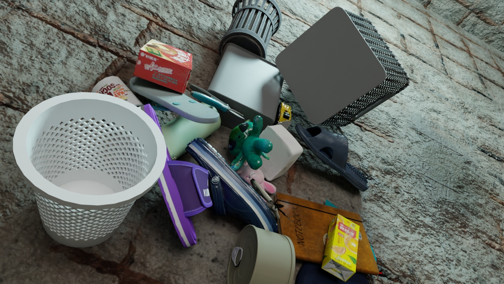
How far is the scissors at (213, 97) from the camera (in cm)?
83.6
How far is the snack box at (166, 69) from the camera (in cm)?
85.4
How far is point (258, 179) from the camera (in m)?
0.795
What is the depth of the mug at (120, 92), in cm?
78.9
